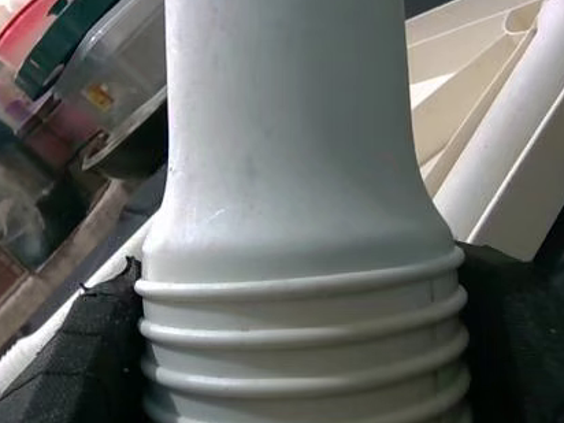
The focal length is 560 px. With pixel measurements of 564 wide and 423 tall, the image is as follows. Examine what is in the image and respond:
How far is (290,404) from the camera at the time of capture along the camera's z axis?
6.7 centimetres

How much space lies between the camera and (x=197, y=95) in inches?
3.07

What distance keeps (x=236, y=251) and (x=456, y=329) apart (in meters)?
0.032

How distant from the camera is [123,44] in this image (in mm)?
868

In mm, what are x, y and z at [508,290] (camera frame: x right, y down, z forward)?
(30, 11, 75)

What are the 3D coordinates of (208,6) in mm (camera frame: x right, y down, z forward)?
(-10, -28, 77)

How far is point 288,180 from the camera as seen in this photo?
7.3 centimetres

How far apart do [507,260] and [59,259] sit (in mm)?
1147

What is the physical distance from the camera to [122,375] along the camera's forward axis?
73 millimetres

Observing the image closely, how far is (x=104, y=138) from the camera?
112.7 cm

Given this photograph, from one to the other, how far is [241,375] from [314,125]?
3.3 centimetres

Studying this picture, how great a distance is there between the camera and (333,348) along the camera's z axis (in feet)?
0.218

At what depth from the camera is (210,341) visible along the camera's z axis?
68 mm

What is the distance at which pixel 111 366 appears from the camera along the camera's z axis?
0.231 feet

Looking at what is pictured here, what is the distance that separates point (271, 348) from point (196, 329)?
0.035 feet

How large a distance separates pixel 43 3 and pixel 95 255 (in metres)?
0.697

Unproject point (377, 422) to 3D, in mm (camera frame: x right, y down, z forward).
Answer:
(11, 25, 67)

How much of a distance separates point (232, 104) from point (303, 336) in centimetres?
3.2
